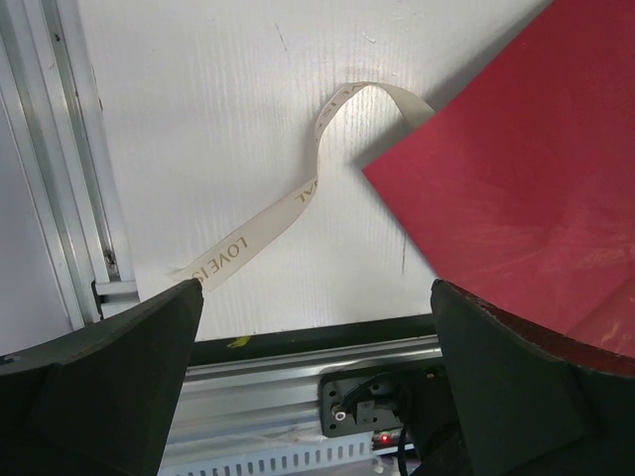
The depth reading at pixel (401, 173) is 28.1 centimeters.
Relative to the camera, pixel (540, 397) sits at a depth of 7.6 centimeters.
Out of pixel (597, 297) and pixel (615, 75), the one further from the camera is pixel (597, 297).
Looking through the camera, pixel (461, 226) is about 30.7 centimeters away.
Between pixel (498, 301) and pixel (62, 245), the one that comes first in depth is pixel (62, 245).
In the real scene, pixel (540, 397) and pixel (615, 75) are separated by 30.9 centimeters, point to point.
